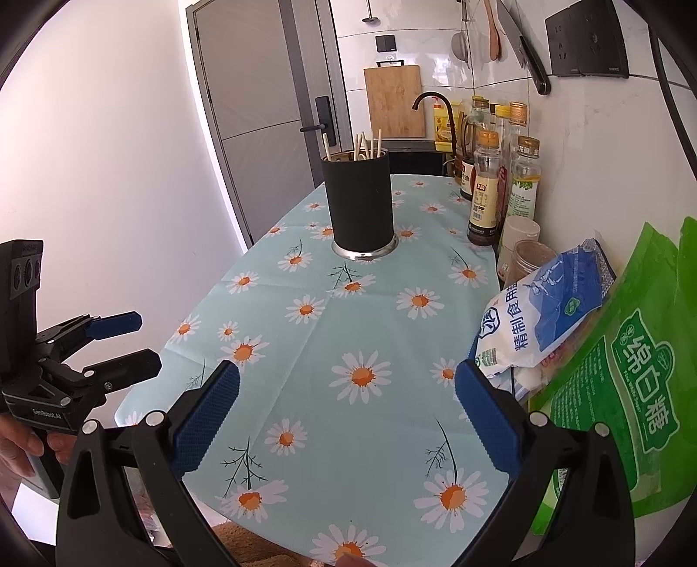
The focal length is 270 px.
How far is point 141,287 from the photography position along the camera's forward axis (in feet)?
3.859

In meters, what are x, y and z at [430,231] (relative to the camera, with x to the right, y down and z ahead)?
(0.161, -0.110, 0.480)

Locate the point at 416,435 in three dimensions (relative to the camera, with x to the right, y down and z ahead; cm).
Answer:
(6.5, 13.3, 21.3)

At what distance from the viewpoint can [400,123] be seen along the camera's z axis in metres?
1.038

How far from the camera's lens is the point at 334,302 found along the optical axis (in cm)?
36.8

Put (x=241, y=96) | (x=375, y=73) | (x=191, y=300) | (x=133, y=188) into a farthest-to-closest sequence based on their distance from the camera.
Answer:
(x=191, y=300)
(x=241, y=96)
(x=133, y=188)
(x=375, y=73)

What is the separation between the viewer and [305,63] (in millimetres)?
965

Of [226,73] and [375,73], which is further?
[226,73]

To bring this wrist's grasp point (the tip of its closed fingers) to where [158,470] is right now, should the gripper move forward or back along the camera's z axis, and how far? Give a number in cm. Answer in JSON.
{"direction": "back", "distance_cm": 8.6}

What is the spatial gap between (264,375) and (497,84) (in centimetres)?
82.0

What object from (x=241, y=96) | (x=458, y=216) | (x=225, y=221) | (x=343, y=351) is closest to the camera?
(x=343, y=351)

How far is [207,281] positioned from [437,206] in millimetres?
1592

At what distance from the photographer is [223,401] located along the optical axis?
0.303 feet

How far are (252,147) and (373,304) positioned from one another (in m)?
1.467

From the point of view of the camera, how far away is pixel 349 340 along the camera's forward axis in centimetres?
31.3

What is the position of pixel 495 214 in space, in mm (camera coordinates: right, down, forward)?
(250, -126, 386)

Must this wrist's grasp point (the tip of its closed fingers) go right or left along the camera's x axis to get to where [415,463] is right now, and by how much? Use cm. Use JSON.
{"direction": "right", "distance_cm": 6.0}

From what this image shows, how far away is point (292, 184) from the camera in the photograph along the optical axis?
1.484 metres

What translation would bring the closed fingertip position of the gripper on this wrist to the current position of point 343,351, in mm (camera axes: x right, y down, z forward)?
(-4, 34, 174)

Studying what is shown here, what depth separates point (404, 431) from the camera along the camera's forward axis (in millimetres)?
218

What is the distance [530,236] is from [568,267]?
109 mm

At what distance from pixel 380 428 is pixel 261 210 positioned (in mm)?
1693

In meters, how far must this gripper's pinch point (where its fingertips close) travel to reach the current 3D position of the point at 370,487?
0.143

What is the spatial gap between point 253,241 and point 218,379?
1929mm

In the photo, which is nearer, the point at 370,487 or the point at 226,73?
the point at 370,487

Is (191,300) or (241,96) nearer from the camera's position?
(241,96)

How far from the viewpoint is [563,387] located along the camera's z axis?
0.150 meters
